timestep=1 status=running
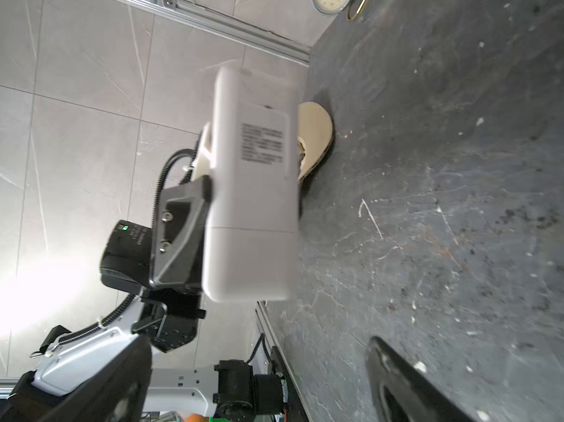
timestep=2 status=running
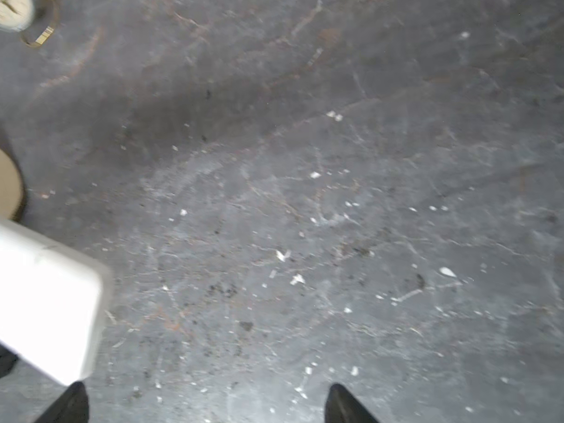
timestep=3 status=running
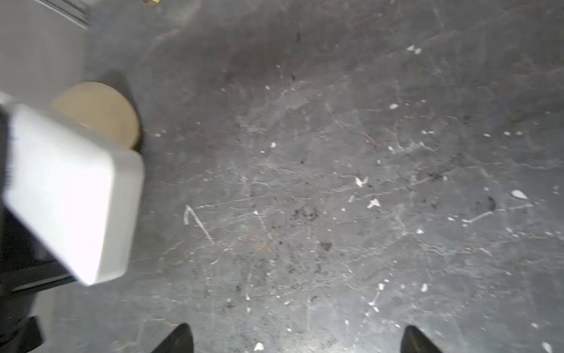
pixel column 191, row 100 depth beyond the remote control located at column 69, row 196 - 288 mm.
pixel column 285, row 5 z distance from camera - 332 mm.
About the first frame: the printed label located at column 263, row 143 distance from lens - 137 mm.
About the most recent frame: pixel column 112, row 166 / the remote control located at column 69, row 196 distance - 26 mm.
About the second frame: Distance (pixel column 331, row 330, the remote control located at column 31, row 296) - 229 mm.
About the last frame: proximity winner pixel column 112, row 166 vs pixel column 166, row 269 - Pixel column 112, row 166.
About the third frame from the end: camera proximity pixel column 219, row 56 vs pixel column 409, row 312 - Pixel column 409, row 312.
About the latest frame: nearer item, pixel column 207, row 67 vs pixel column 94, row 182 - Pixel column 94, row 182.
